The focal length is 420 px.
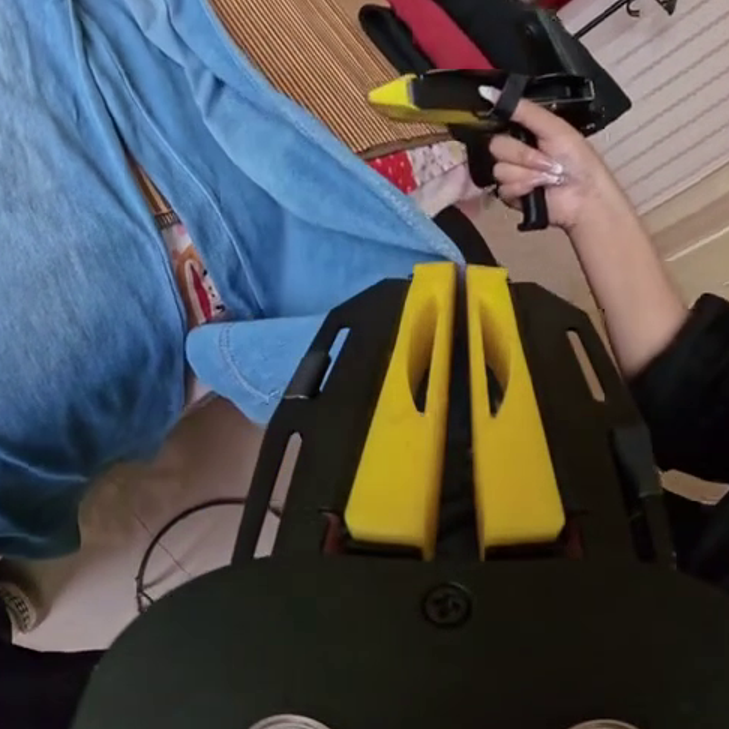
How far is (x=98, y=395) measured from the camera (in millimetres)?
312

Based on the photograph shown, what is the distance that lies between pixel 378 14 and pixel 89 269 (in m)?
0.690

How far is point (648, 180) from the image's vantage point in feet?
7.085

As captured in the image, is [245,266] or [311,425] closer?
[311,425]

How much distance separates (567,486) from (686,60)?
2881 millimetres

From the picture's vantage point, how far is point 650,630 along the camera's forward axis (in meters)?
0.043

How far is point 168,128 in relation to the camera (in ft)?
1.149

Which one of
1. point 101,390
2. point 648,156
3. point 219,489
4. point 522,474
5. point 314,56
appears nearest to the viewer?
point 522,474

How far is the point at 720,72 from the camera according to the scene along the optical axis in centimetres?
143.3

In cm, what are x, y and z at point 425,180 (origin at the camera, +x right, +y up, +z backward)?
(8.3, 26.6, -57.6)

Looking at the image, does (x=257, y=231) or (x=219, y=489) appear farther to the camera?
(x=219, y=489)

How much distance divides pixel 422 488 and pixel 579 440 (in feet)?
0.100

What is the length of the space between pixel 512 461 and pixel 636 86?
2889 mm

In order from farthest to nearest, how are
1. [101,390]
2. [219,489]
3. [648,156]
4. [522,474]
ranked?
[648,156], [219,489], [101,390], [522,474]

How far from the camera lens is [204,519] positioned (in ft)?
3.235

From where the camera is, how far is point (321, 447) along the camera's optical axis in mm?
81

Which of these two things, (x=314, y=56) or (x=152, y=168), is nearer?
(x=152, y=168)

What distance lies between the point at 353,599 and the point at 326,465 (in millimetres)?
27

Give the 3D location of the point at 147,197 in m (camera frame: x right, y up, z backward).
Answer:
(-0.194, 0.132, -0.330)

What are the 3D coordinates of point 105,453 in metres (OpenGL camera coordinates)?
(-0.238, -0.089, -0.359)

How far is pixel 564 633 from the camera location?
47 millimetres

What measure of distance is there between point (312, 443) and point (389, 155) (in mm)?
550

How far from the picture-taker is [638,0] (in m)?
1.436
